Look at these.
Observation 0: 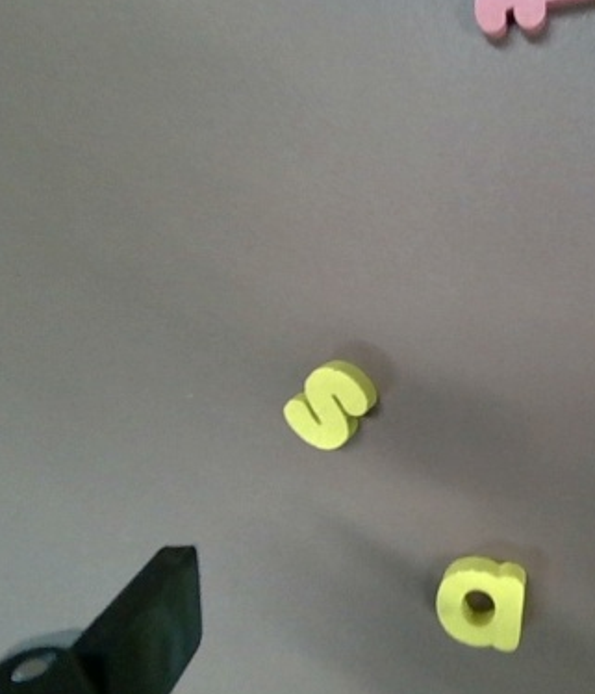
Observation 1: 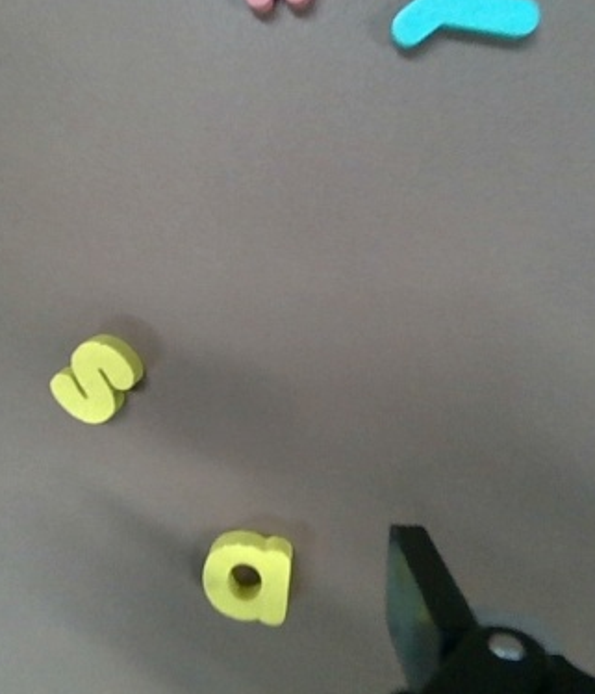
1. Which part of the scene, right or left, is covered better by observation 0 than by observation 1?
left
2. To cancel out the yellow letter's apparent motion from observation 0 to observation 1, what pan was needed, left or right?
left
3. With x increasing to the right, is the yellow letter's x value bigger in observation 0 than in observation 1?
yes
